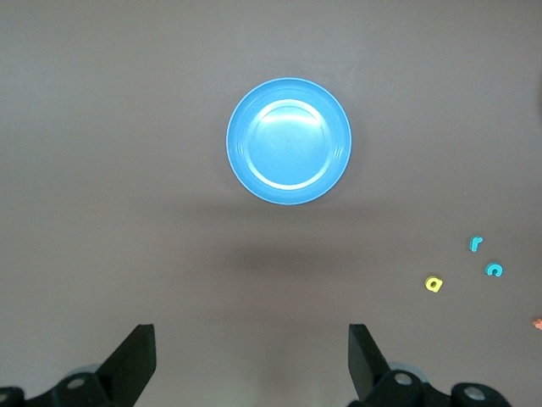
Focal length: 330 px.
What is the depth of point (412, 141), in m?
0.53
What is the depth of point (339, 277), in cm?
58.4
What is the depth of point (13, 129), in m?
0.56
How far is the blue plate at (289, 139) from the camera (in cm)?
51.9
